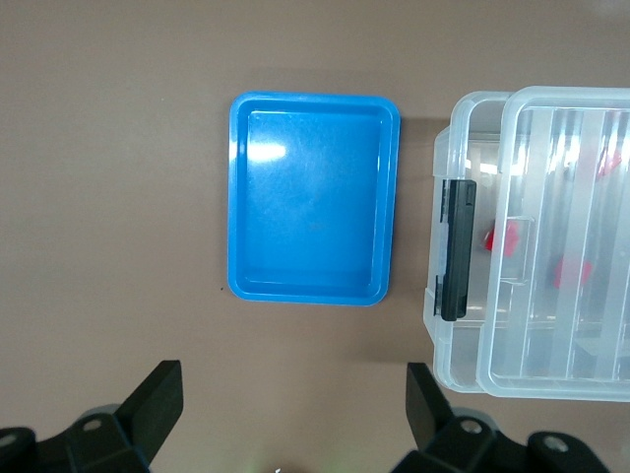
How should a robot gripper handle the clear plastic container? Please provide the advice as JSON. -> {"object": "clear plastic container", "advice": ["Grip the rigid sides firmly but without excessive force.", "Keep it level so that the contents do not shift.", "Avoid pulling on the latch unless opening is intended."]}
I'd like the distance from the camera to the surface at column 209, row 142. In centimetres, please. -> 62.1 cm.
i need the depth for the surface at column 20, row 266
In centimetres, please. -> 65.5 cm.
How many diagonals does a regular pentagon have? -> A regular pentagon has five diagonals.
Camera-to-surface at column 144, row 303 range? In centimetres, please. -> 66.6 cm.
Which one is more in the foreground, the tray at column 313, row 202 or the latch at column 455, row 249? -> The latch.
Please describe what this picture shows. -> The picture shows a blue rectangular tray beside a clear plastic container with red items inside, on a plain brownish surface, with black gripper parts visible along the lower edge.
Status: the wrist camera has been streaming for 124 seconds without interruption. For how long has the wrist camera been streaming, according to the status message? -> The wrist camera has been streaming for 124 seconds.
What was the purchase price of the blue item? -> The photo cannot reveal that.
